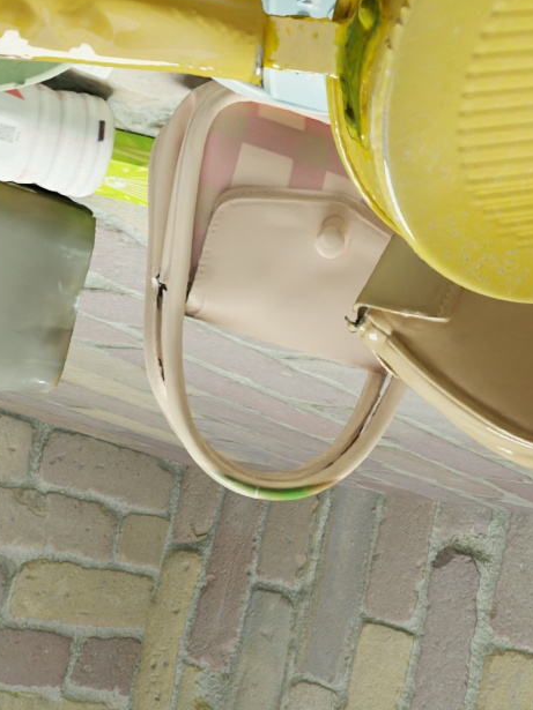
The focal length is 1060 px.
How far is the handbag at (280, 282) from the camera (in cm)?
63.0
